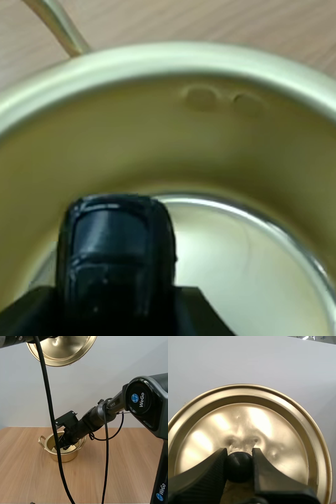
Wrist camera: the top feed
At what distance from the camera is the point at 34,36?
245 mm

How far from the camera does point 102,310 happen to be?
10.4 cm

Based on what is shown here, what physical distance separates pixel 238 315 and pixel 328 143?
0.073m

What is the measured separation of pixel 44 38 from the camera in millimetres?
245

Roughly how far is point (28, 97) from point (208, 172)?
0.247 ft

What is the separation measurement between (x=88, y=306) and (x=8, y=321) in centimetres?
1.7

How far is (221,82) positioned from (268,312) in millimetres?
86

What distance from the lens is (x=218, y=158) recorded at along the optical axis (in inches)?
6.94

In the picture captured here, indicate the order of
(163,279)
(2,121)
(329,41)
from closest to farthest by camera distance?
(163,279)
(2,121)
(329,41)

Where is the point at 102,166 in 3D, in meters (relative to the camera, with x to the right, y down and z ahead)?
(-0.023, -0.001, 0.171)

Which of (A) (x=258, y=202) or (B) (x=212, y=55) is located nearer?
(B) (x=212, y=55)

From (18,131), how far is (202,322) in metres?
0.077

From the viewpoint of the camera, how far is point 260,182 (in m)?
0.177

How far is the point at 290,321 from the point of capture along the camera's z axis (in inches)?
6.82

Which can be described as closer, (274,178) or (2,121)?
(2,121)

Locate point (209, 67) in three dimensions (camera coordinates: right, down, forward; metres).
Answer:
(0.012, -0.029, 0.142)

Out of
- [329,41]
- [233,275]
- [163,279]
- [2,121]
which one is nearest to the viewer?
[163,279]

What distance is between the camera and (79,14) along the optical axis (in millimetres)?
251

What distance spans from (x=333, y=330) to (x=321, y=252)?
0.028 metres

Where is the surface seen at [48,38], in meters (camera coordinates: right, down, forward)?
(-0.060, -0.066, 0.244)

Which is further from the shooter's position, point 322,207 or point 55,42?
point 55,42

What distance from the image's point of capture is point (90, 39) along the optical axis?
24.3 cm

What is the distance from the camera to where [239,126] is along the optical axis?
6.30 inches
